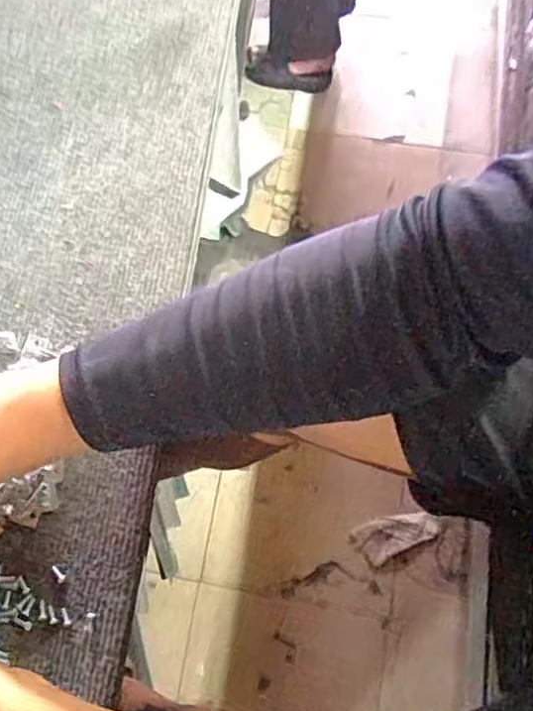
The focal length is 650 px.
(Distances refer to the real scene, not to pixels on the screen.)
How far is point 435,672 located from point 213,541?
0.538 metres

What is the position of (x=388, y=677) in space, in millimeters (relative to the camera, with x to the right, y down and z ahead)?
(249, 695, 1390)

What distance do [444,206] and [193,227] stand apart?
0.796 ft

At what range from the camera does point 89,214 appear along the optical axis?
0.513 metres

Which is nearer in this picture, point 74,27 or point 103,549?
point 103,549

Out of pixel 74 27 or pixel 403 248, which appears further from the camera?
pixel 74 27

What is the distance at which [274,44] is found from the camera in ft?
6.124

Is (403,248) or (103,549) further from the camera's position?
(103,549)

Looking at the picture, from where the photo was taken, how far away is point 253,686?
133.7cm

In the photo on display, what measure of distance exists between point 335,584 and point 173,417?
3.991 feet

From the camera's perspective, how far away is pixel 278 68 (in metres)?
1.900

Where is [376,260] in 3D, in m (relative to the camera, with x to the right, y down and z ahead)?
(0.048, -0.042, 0.334)

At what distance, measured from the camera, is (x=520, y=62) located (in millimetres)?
1828

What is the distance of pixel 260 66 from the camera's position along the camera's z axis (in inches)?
75.52

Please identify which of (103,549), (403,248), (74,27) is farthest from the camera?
(74,27)

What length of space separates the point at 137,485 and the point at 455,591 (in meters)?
1.193

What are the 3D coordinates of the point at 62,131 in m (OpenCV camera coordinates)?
(-0.173, -0.181, 0.541)

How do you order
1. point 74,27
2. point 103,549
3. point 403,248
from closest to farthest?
point 403,248, point 103,549, point 74,27

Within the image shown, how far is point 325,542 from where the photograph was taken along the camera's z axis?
4.757ft

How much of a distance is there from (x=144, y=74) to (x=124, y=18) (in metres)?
0.062

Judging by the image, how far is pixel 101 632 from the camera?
1.281 feet

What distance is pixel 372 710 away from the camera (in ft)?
4.434

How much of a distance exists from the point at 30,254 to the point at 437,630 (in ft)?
4.168
